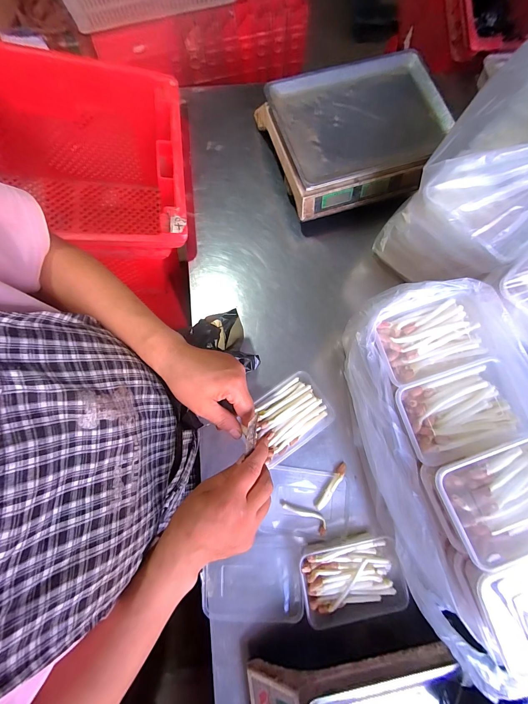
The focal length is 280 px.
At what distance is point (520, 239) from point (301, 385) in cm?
38.7

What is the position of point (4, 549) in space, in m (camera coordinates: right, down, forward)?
(-0.160, 0.122, 0.170)

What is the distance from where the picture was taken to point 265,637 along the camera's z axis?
46.4cm

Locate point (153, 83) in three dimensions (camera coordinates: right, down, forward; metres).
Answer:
(-0.252, -0.611, 0.626)

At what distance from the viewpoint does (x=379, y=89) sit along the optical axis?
0.558m

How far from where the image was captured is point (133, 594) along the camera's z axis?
0.837 ft

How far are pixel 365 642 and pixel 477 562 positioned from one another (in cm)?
26.2

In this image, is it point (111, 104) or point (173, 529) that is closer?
point (173, 529)

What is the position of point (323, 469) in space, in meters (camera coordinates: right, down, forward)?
(0.113, 0.223, 0.521)

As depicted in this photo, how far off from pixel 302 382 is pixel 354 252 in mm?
323

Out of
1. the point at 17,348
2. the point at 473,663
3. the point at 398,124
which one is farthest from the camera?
the point at 398,124

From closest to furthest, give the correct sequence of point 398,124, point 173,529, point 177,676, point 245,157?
point 173,529
point 398,124
point 245,157
point 177,676

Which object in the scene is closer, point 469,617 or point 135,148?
point 469,617

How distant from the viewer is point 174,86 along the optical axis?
62.9 cm

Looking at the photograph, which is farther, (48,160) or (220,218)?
(48,160)

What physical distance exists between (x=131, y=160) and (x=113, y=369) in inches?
33.16

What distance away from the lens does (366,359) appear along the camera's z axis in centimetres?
40.8

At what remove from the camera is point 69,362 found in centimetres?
22.3

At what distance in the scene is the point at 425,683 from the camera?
373mm

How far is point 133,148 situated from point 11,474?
909 mm

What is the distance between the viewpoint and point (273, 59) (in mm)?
1095

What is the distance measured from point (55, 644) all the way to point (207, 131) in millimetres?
895

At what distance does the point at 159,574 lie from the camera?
260 millimetres
